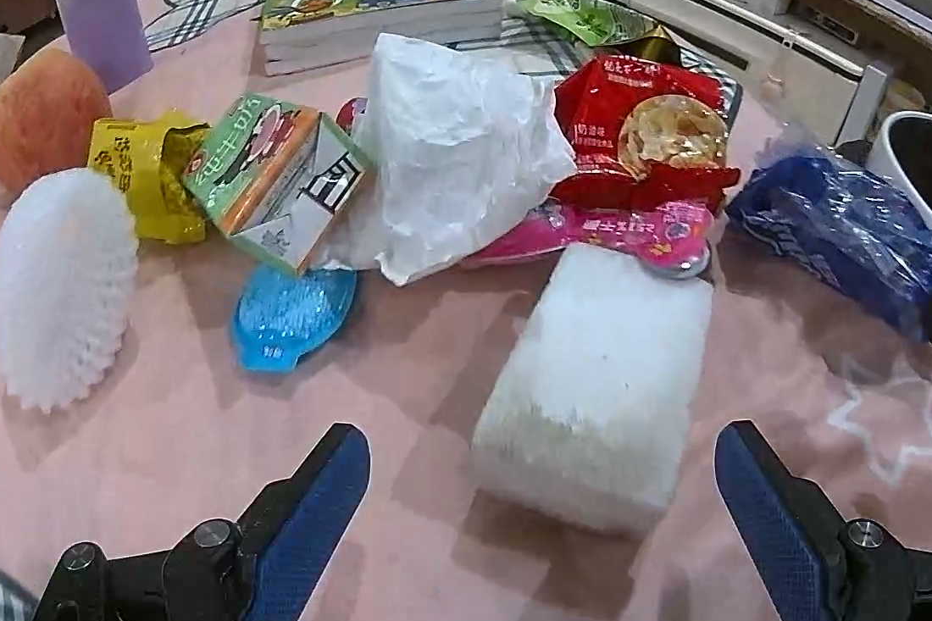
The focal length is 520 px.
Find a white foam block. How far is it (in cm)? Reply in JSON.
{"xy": [584, 426], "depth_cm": 11.7}
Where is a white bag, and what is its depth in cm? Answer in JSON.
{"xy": [466, 143], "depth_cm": 14.6}
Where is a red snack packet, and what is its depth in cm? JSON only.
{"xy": [645, 128], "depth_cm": 19.0}
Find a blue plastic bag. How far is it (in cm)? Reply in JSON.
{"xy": [818, 212], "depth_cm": 17.0}
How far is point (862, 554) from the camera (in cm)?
6.4
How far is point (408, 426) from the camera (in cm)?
14.9
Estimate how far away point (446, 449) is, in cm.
14.6
